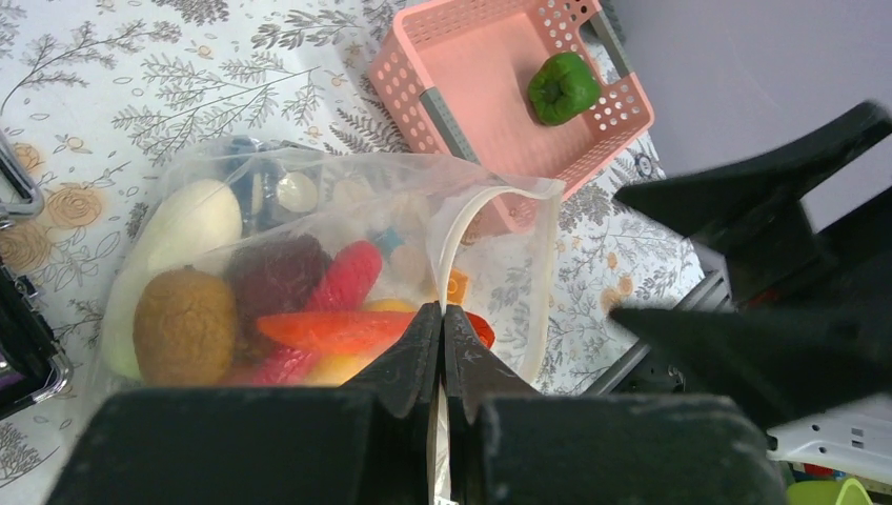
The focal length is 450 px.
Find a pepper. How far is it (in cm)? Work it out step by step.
Position in the image: (565, 88)
Edges: (546, 60), (576, 115)
Size in the image = √((576 − 546)² + (115 − 60)²) = 63 px
Actual size ≈ 6.8 cm
Distance = focal length × actual size / size in the image = 450 × 6.8 / 63 = 48.6 cm
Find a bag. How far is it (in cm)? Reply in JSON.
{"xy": [299, 246], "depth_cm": 28.8}
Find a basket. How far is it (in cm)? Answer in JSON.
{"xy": [466, 49], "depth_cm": 50.3}
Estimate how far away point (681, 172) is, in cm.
70.9
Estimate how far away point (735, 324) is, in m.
0.174
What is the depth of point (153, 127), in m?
0.324
